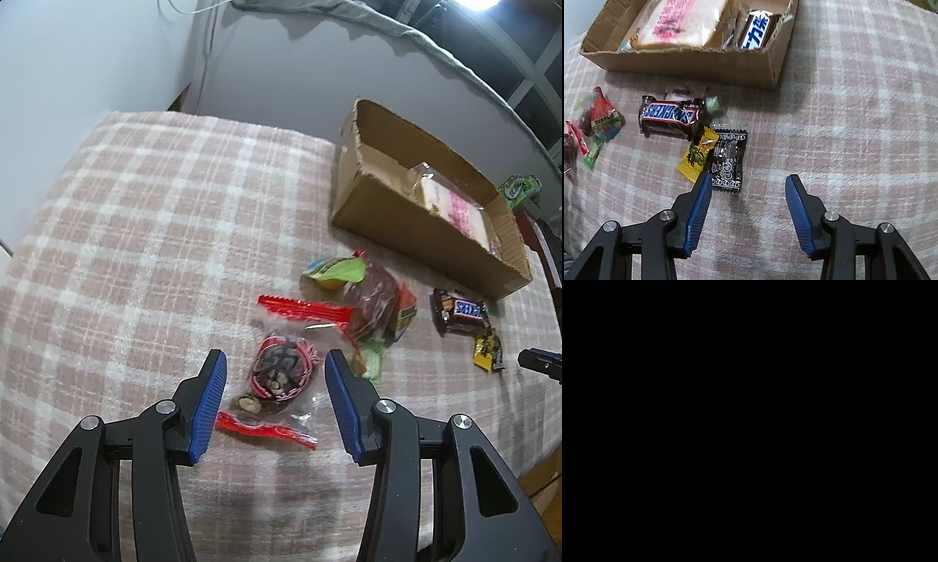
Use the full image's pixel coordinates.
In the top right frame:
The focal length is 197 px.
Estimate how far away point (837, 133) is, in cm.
15.1
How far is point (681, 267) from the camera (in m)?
0.144
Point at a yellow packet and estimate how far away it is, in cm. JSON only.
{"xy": [698, 158], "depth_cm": 15.9}
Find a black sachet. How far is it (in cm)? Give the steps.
Pixel: (728, 164)
Edge pixels: (721, 190), (728, 128)
Apparent size = √((728 − 721)² + (190 − 128)²) = 62 px
Physical size ≈ 5.1 cm
Distance = focal length × physical size / apparent size = 197 × 5.1 / 62 = 16.2 cm
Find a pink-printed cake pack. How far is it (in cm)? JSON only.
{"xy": [685, 18], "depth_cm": 16.3}
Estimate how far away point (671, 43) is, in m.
0.164
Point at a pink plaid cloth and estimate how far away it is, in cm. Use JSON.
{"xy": [873, 106], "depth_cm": 14.9}
